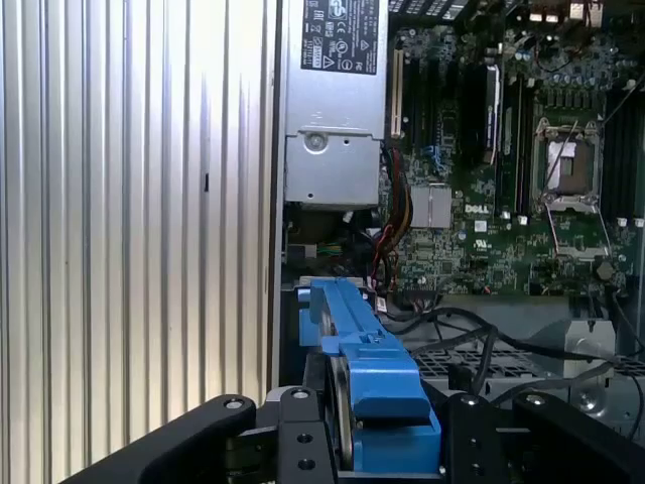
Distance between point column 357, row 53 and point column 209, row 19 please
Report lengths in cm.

24.2 cm.

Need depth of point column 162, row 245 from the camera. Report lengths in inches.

16.9 in.

